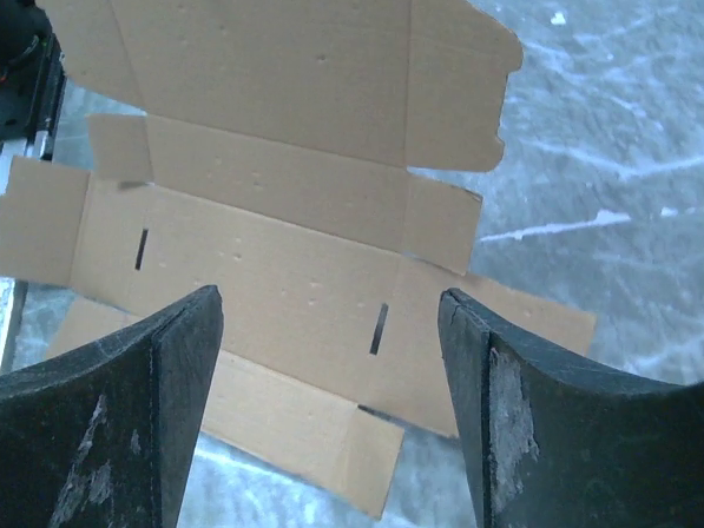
Tell me if the cardboard at [293, 85] is further right than the fingers.
(A) Yes
(B) No
(B) No
How far is the cardboard at [293, 85] from me, looking through this camera?
(A) 6.2 cm
(B) 3.2 cm
(C) 12.0 cm
(D) 23.0 cm
(D) 23.0 cm
